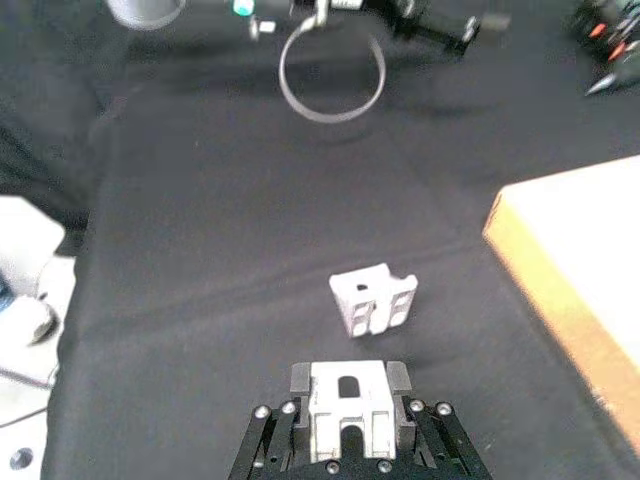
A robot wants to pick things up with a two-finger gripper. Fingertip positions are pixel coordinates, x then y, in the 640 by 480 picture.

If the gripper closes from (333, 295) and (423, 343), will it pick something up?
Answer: No

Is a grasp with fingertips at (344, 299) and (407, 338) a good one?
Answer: No

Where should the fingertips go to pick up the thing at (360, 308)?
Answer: [[328, 333], [422, 303]]

